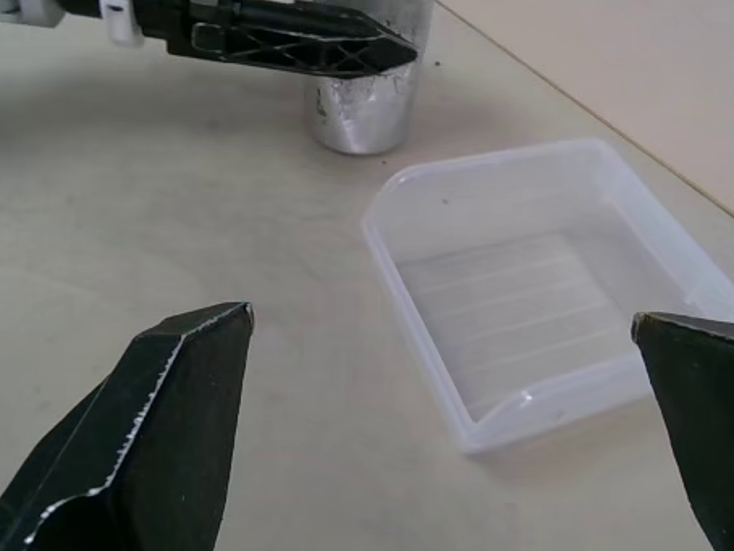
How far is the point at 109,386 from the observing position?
0.229 feet

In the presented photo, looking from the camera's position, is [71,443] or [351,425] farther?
[351,425]

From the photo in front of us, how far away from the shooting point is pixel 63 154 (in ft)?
0.960

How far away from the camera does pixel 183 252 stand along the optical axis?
0.261 meters

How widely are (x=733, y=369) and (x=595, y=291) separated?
0.195 metres

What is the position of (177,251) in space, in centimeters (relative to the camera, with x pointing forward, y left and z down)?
(26.2, 7.6, -1.0)

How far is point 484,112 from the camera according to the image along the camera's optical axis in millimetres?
333

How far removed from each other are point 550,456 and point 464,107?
196mm

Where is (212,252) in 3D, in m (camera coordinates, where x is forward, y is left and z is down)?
(0.262, 0.062, -0.009)

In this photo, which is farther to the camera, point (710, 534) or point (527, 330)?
point (527, 330)

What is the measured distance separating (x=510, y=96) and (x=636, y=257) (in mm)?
121

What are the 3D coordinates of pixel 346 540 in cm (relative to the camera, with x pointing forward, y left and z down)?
(18.9, 0.6, 7.8)

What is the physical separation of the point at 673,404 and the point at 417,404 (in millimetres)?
136

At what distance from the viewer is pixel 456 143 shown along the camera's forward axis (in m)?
0.314

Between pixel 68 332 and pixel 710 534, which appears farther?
pixel 68 332

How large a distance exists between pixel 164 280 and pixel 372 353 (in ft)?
0.286

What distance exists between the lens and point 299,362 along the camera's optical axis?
0.230 metres

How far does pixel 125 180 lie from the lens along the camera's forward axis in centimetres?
28.5

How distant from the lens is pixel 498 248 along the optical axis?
273 mm

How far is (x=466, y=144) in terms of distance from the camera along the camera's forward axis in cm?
31.4

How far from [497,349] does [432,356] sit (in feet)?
0.084
